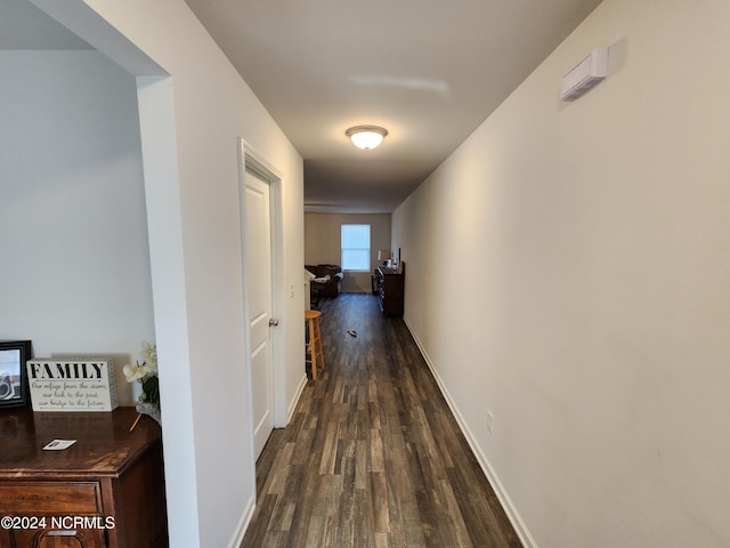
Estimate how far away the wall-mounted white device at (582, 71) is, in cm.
117.4
